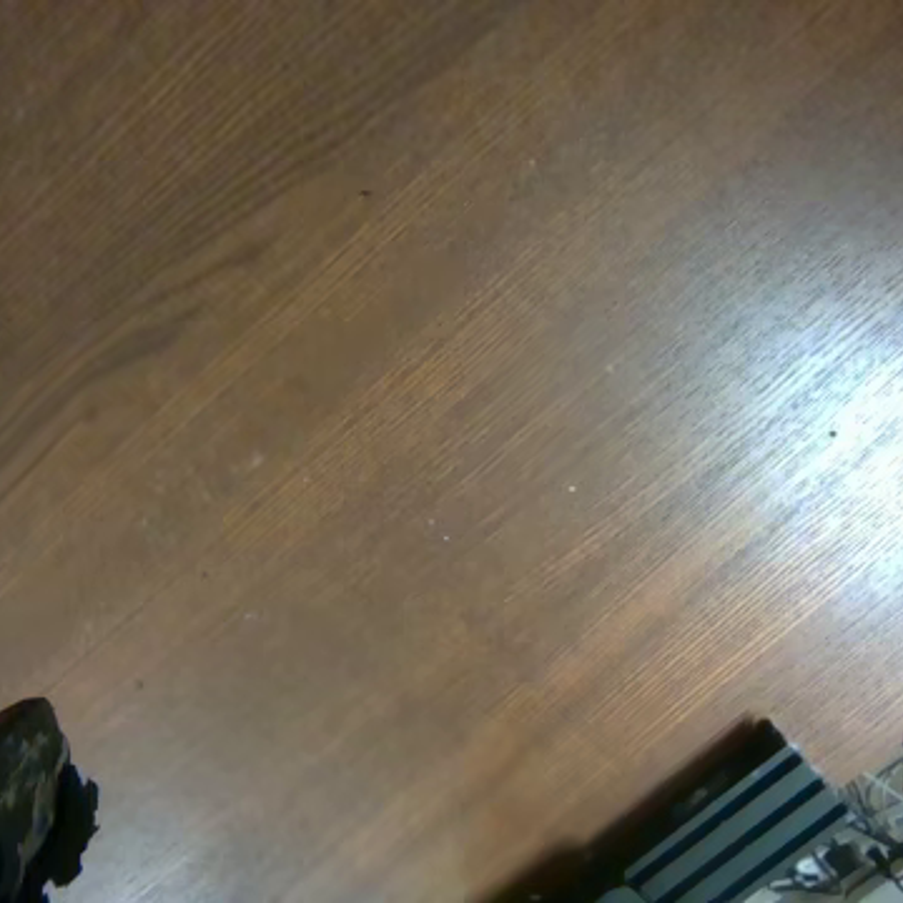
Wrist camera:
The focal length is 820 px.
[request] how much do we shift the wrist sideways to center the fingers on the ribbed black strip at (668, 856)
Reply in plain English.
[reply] The sideways correction needed to align the end effector with the ribbed black strip at (668, 856) is 10.2 centimeters right.
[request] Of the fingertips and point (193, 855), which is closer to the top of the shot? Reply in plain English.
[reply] The fingertips are closer to the top edge than point (193, 855).
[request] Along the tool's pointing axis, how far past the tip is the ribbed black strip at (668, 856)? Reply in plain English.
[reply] Looking down the gripper's axis, the fingertips are behind the ribbed black strip at (668, 856) by 20.5 centimeters.
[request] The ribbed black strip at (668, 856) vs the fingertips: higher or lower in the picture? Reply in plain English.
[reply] In the picture, the ribbed black strip at (668, 856) appears lower than the fingertips.
